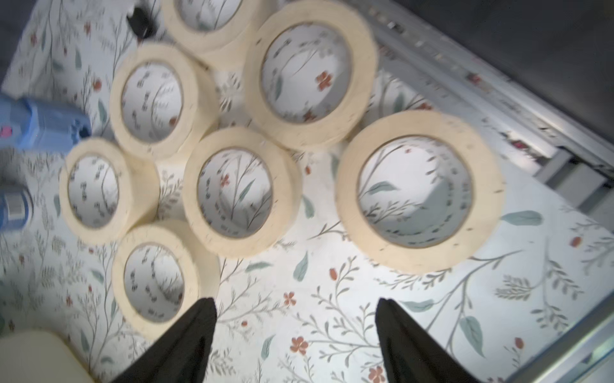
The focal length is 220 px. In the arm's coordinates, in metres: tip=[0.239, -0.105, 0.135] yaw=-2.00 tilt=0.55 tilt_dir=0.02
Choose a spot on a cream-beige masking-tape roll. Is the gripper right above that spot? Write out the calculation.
Cream-beige masking-tape roll: pixel (421, 182)
Spot straight below the gripper: (331, 246)
Error right in the picture ≈ 0.082 m
Error up in the picture ≈ 0.059 m
Picture right, in the arm's axes = (cos(yaw), sin(yaw)) = (cos(-2.00), sin(-2.00)) = (-0.416, -0.909)
Picture up, in the arm's axes = (-sin(yaw), cos(yaw)) = (0.909, -0.416)
Move = error right × picture right + error up × picture up = 0.082 × (-0.416, -0.909) + 0.059 × (0.909, -0.416) = (0.020, -0.099) m
Target = tip + move = (0.239, -0.105) + (0.020, -0.099) = (0.259, -0.204) m
Distance to move = √(0.020² + (-0.099)²) = 0.101 m
Lined up (within 0.02 m)? 0.101 ≥ 0.02, so no
